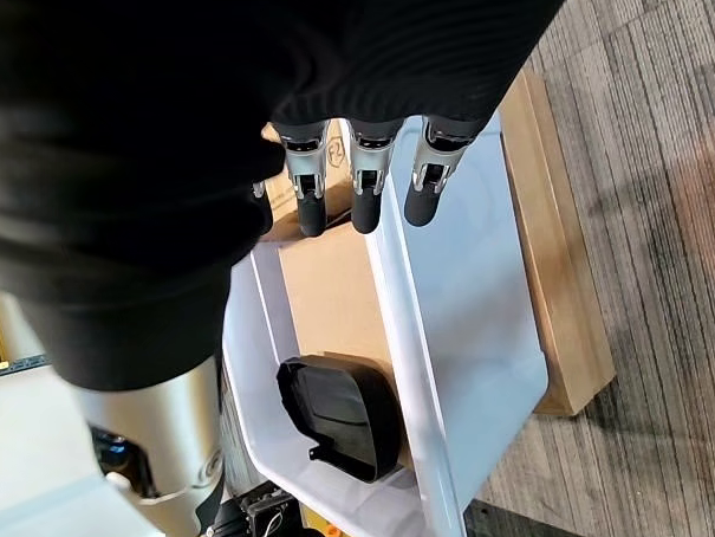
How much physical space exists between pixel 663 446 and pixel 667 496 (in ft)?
0.278

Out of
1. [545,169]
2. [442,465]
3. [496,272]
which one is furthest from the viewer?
[545,169]

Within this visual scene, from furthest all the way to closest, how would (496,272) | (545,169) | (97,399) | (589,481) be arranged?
(589,481)
(545,169)
(496,272)
(97,399)

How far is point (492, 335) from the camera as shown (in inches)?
14.85

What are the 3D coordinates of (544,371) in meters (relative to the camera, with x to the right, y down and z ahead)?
(0.232, 0.129, 0.469)

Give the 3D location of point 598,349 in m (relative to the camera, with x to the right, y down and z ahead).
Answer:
(0.362, 0.122, 0.570)

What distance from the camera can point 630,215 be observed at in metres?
0.562

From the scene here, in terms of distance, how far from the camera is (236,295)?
21.11 inches

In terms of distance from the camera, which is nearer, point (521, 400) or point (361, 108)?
point (361, 108)

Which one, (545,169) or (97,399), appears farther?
(545,169)

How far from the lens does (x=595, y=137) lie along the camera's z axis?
1.888 feet

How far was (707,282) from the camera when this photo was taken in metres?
0.514

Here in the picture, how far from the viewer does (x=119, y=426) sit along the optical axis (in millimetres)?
63

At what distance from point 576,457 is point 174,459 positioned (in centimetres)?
80.6

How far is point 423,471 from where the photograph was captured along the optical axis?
27.5 centimetres

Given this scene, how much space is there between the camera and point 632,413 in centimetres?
60.0

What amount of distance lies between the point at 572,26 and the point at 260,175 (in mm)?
694

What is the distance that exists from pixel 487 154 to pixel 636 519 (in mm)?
667

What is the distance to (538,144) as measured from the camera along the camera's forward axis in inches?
21.10

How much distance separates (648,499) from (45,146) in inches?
33.43

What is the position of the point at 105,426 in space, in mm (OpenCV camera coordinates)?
(-44, 28, 63)

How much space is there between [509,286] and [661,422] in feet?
1.298

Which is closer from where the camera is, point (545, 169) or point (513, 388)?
point (513, 388)
